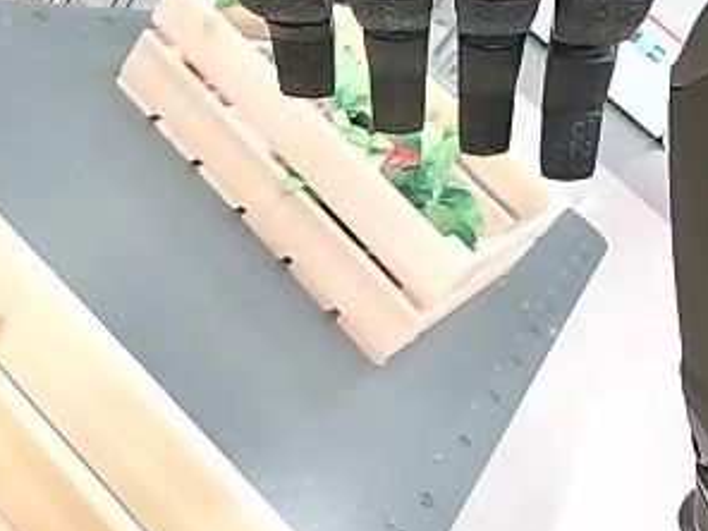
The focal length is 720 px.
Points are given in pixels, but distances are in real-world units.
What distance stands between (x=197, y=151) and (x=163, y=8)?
139mm

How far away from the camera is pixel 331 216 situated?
0.652 meters

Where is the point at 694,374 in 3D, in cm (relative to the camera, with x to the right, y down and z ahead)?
(4.3, 1.4, 9.0)

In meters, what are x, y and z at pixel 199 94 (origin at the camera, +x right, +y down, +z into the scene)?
(-0.142, -0.161, 0.684)

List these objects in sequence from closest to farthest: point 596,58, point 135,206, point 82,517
point 596,58 → point 82,517 → point 135,206

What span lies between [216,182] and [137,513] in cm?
41.6

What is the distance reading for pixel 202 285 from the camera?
613 mm

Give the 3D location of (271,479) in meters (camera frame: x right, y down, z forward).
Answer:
(-0.052, 0.139, 0.510)

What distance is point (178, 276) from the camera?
1.986 ft

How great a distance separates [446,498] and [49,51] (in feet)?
1.779

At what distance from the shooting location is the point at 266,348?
0.602 m

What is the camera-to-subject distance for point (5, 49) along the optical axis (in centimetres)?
68.1

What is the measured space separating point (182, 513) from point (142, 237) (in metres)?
0.338

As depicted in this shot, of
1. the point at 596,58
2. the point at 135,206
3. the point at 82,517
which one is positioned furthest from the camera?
the point at 135,206

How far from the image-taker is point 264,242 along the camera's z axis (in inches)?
26.94

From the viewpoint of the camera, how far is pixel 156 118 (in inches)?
28.45

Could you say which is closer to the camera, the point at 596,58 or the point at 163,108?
the point at 596,58

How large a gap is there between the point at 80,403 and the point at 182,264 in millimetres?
297

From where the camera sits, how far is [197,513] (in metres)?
0.310

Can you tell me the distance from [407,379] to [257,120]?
0.273 m

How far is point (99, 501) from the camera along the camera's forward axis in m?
0.326

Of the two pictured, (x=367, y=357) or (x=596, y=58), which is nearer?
(x=596, y=58)
